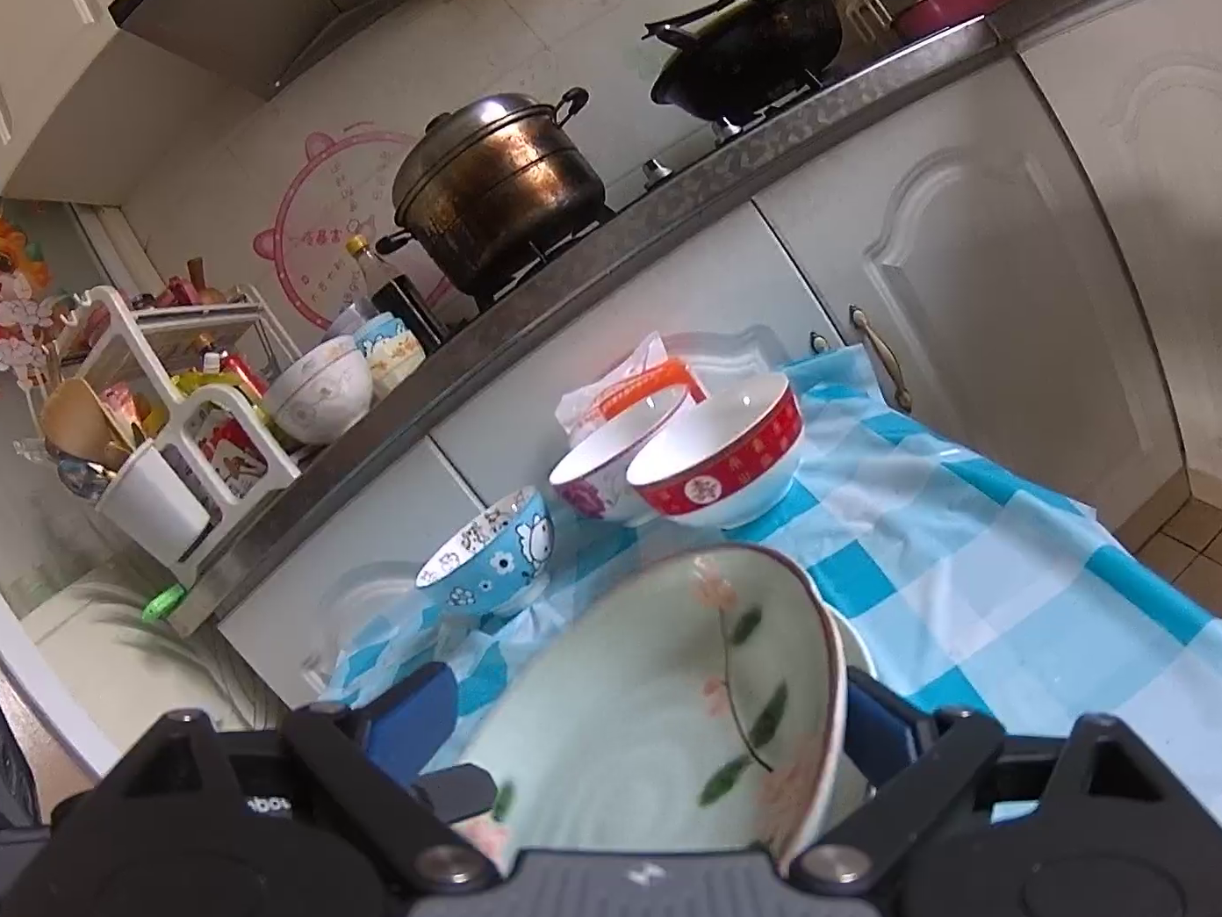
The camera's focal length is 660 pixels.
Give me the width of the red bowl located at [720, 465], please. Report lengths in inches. ~3.8in
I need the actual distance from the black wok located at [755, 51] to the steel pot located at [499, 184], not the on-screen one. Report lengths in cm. ~34.0cm
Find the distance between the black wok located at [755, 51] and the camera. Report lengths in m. ~0.613m
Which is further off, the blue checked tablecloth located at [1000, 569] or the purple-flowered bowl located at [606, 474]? the purple-flowered bowl
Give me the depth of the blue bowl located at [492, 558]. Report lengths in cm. ~41.6cm
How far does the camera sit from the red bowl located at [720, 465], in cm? ~31.7cm
